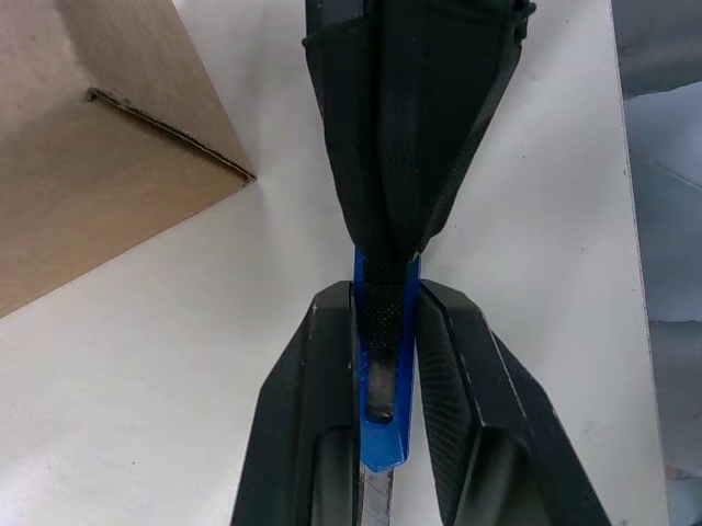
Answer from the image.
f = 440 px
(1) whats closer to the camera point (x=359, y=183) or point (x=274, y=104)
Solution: point (x=359, y=183)
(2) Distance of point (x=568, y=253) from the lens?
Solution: 11 cm
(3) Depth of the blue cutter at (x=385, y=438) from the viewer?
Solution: 10 cm
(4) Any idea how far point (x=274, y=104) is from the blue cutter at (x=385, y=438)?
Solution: 9 cm
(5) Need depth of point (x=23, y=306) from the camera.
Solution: 13 cm
